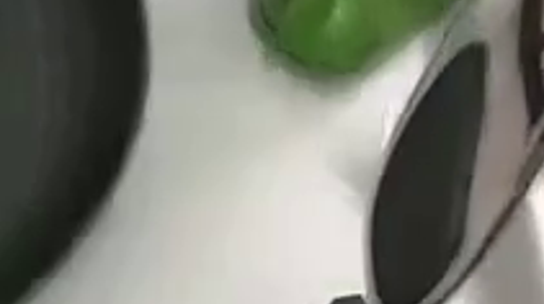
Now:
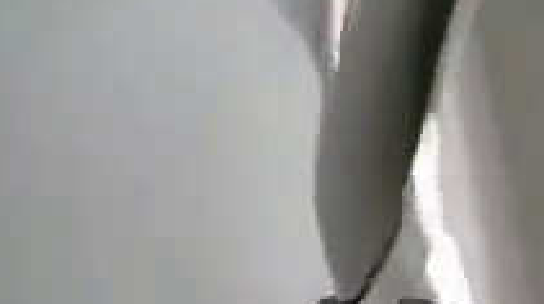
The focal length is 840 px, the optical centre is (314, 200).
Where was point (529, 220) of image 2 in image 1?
out of view
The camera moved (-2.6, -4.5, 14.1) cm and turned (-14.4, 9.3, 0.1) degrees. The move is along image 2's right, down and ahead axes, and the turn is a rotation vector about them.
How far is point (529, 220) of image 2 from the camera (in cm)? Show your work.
In image 1: out of view, so can't triangulate
Depth ≈ 19.5 cm
